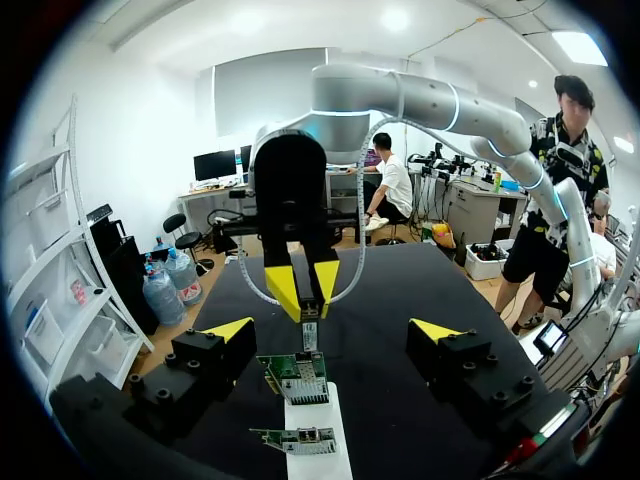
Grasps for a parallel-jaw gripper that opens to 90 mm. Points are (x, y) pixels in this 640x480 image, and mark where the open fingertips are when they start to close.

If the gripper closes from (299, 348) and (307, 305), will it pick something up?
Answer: Yes

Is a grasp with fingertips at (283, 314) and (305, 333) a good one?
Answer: No

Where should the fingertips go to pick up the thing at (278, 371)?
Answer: [[287, 341], [298, 307]]

